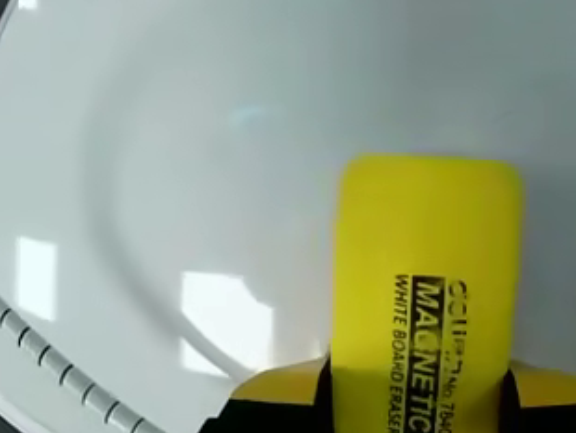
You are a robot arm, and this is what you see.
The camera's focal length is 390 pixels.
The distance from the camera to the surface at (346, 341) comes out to 89 mm.
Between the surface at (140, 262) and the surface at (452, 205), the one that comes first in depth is the surface at (452, 205).
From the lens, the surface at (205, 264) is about 144 mm away.
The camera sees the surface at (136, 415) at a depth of 149 mm.
